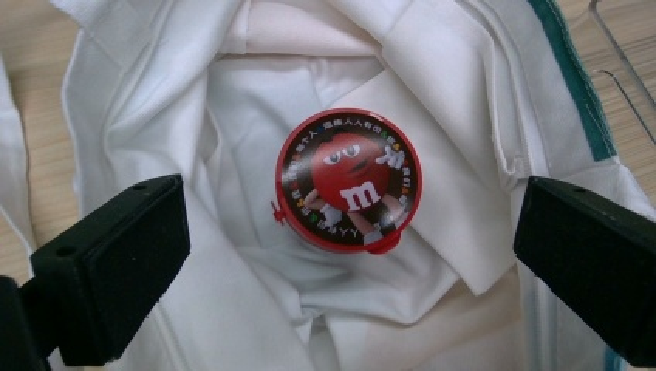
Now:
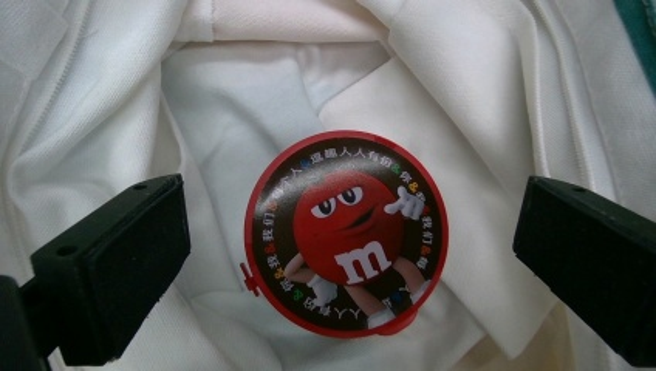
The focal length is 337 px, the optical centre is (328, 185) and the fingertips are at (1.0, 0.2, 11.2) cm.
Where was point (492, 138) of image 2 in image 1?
[462, 128]
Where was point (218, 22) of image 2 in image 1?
[251, 38]
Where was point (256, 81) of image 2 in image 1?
[277, 85]
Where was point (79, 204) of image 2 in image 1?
[149, 163]
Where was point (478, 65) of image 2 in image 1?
[451, 72]
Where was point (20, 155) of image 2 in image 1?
[112, 125]
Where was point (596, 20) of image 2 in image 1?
[532, 38]
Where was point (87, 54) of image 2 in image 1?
[159, 57]
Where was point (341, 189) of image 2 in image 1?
[345, 146]
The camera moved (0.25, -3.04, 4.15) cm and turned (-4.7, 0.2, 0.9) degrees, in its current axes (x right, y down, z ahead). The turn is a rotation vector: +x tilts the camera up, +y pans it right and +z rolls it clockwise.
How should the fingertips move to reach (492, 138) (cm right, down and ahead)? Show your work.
Same point in image 1: (462, 128)
Lens distortion: small
Without the rotation = (462, 128) rotated by (4.7, -0.2, -0.9) degrees = (462, 97)
Shift in y = 97 - 138 = -41 px
Pixels from centre = 97 - 185 = -88 px
Depth = (focal length * move down - pixels from centre * move ahead) / shift = (337 * (-3.04) - (-88) * 4.15) / (-41) = (-1024.48 - (-365.2)) / (-41) = -659.28 / (-41) = 16.1 cm
Right of the camera = (x - centre x) * depth / focal length = (492 - 328) * 16.1 / 337 = 7.8 cm
Down from the camera = (y - centre y) * depth / focal length = (138 - 185) * 16.1 / 337 = -2.2 cm
From the fingertips = (right, down, depth) - fingertips = (7.8, -2.2, 16.1) - (1.0, 0.2, 11.2) = (6.8, -2.4, 4.9) cm
Would the fingertips close on that exact spot? no
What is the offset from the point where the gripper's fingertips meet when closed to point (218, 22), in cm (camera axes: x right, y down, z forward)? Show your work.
Same point in image 1: (251, 38)
Lens distortion: small
Without the rotation = (251, 38) rotated by (4.7, -0.2, -0.9) degrees = (244, 5)
Shift in x = 244 - 218 = 26 px
Pixels from centre = 244 - 328 = -84 px
Depth = (focal length * move right - pixels from centre * move ahead) / shift = (337 * 0.25 - (-84) * 4.15) / 26 = (84.25 - (-348.6)) / 26 = 432.85 / 26 = 16.6 cm
Right of the camera = (x - centre x) * depth / focal length = (218 - 328) * 16.6 / 337 = -5.4 cm
Down from the camera = (y - centre y) * depth / focal length = (22 - 185) * 16.6 / 337 = -8.0 cm
From the fingertips = (right, down, depth) - fingertips = (-5.4, -8.0, 16.6) - (1.0, 0.2, 11.2) = (-6.4, -8.2, 5.4) cm
Would the fingertips close on that exact spot? no
